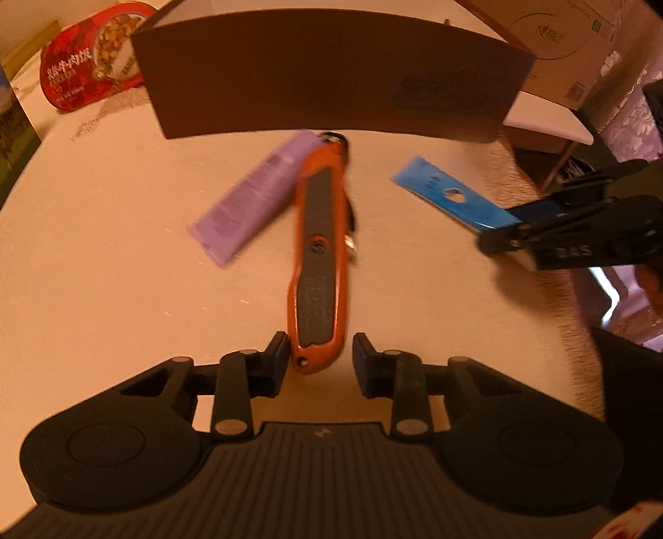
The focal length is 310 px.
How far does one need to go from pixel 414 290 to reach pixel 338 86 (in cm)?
17.2

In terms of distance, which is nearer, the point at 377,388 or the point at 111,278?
the point at 377,388

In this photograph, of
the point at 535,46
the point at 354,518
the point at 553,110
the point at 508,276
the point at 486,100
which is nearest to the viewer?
the point at 354,518

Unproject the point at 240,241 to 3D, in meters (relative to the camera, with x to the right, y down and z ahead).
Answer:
(-0.055, -0.015, 0.203)

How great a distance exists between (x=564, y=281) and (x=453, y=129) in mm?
179

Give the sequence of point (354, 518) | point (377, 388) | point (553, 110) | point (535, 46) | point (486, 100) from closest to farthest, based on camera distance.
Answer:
point (354, 518) < point (377, 388) < point (486, 100) < point (535, 46) < point (553, 110)

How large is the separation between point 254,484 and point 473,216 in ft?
0.77

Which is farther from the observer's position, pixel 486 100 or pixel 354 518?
pixel 486 100

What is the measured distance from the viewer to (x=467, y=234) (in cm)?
22.5

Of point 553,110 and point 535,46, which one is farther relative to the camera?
point 553,110

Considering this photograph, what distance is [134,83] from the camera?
0.31 meters

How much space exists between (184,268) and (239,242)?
0.144 ft

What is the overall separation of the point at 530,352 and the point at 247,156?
276 mm

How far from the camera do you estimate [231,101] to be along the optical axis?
23.1 cm

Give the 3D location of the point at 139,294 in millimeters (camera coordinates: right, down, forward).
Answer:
(-126, 21, 187)

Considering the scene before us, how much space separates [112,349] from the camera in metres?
0.17

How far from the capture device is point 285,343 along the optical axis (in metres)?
0.14

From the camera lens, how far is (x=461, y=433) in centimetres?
5.5

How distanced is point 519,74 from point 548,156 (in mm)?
513

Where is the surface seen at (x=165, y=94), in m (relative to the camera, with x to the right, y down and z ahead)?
(-0.134, -0.145, 0.211)

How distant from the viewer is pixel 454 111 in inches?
9.62

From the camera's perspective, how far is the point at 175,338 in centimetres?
17.6

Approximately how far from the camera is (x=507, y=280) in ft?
0.68
